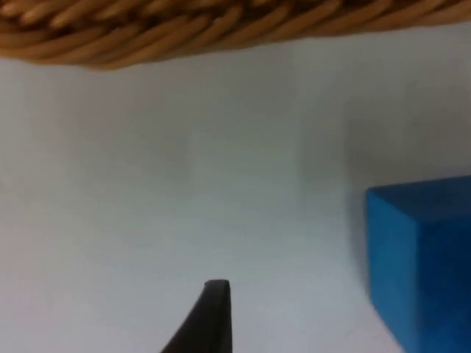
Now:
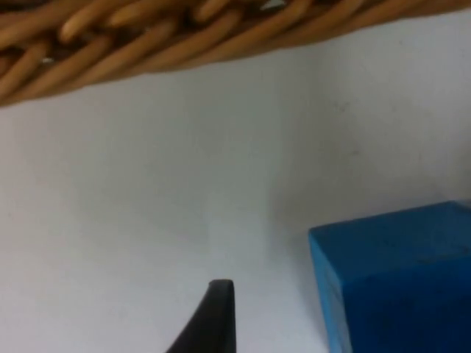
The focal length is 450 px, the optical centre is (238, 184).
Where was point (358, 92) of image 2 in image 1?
[423, 75]
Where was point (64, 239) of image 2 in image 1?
[155, 182]
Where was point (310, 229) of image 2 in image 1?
[369, 189]
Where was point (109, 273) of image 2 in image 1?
[191, 215]
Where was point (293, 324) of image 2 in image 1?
[343, 270]
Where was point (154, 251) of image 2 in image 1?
[231, 199]
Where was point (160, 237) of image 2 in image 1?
[238, 187]
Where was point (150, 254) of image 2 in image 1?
[228, 201]
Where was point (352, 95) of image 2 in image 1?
[417, 77]
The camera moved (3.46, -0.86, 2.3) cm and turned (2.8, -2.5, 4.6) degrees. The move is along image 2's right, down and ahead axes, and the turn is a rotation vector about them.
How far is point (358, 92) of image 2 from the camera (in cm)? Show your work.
In image 1: (423, 75)
Lens distortion: small
With the camera's turn undone = (423, 75) rotated by (-2.8, 2.5, -4.6) degrees = (435, 81)
Shift in x = 435 − 358 = 77 px
Pixels from centre = 435 − 238 = 197 px
Depth = (focal length × move right − pixels from centre × move ahead) ÷ shift = (450 × 3.46 − 197 × 2.3) ÷ 77 = (1557 − 453.1) ÷ 77 = 1103.9 ÷ 77 = 14.3 cm
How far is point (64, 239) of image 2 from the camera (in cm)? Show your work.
In image 1: (155, 182)
Lens distortion: small
With the camera's turn undone = (155, 182) rotated by (-2.8, 2.5, -4.6) degrees = (176, 210)
Shift in x = 176 − 64 = 112 px
Pixels from centre = 176 − 238 = -62 px
Depth = (focal length × move right − pixels from centre × move ahead) ÷ shift = (450 × 3.46 − (-62) × 2.3) ÷ 112 = (1557 − (-142.6)) ÷ 112 = 1699.6 ÷ 112 = 15.2 cm
